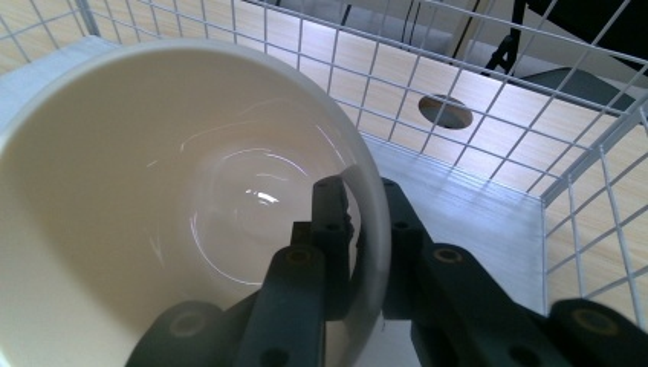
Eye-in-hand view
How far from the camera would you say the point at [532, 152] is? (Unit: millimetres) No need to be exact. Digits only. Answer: 267
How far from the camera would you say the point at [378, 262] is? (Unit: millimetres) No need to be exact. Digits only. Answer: 75
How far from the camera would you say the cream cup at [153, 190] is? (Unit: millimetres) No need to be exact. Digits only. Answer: 150
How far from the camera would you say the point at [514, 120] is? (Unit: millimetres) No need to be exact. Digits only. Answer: 294
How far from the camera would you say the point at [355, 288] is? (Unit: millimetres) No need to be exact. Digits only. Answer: 78
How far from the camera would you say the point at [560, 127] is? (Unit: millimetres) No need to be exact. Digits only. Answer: 294
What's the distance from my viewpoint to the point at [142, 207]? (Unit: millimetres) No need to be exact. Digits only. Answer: 148
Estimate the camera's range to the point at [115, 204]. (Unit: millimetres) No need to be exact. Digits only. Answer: 134
